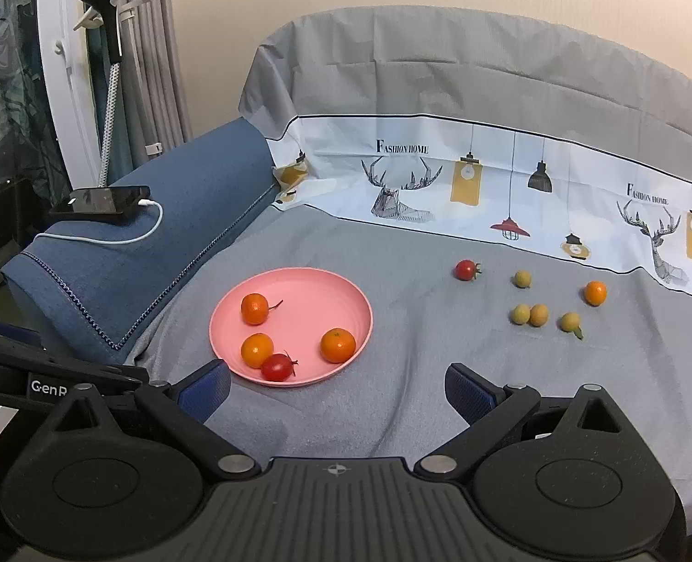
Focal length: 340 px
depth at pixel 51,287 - 27 cm
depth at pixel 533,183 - 65 cm
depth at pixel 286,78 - 69 cm
